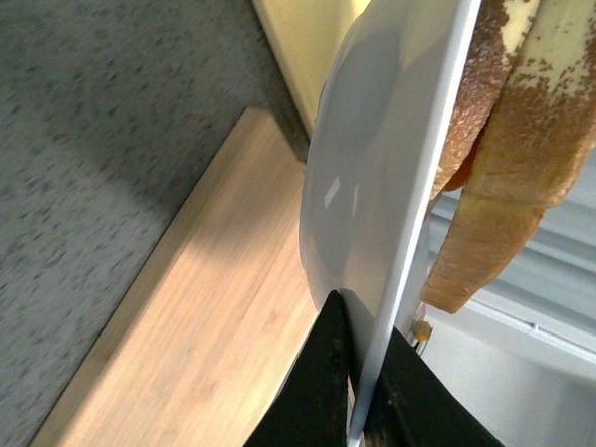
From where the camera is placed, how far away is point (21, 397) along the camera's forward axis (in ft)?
0.508

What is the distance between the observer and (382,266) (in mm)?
71

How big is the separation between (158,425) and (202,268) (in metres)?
0.089

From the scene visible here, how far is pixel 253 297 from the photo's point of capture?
262 millimetres

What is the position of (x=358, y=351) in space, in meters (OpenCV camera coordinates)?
(0.012, 0.024, 0.076)

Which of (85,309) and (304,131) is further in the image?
(304,131)

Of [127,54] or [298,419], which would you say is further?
[127,54]

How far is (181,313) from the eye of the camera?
204mm

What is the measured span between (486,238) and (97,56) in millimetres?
139

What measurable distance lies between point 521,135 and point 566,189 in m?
0.018

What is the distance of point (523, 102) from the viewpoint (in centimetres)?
9.2

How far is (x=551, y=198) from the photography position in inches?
3.85

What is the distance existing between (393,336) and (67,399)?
0.158 metres

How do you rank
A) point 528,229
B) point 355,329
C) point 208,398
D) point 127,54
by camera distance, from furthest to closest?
point 208,398 > point 127,54 > point 528,229 > point 355,329

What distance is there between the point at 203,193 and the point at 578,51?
0.521ft

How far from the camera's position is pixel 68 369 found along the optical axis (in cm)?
16.9

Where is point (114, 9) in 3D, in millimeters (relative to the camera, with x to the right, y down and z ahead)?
(-62, -72, 137)

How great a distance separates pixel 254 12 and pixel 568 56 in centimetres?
14.7

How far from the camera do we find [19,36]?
0.383 feet

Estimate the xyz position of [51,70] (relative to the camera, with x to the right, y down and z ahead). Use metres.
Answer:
(-0.076, -0.047, 0.126)

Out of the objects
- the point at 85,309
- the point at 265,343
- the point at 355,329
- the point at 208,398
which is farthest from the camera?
the point at 265,343

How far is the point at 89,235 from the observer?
157mm
